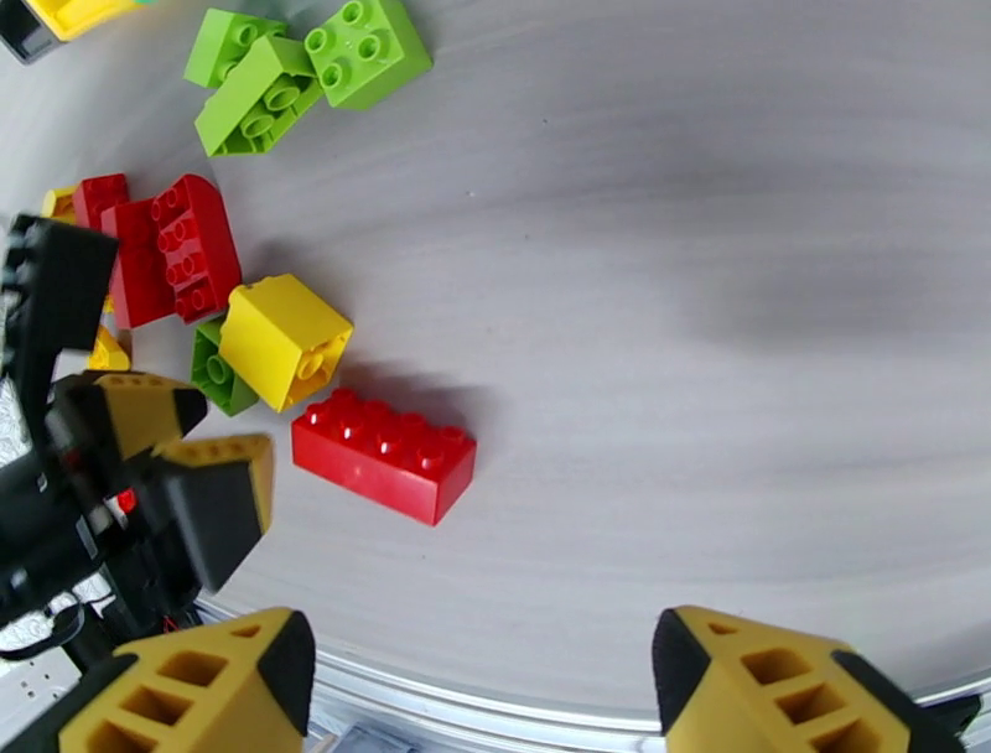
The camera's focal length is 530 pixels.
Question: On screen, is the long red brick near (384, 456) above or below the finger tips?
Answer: The long red brick near (384, 456) appears above the finger tips in the 2D image.

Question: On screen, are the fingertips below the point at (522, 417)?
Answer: Yes.

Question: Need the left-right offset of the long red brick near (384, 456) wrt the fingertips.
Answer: 1.5 inches to the left.

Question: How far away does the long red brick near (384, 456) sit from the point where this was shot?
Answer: Depth: 6.8 inches.

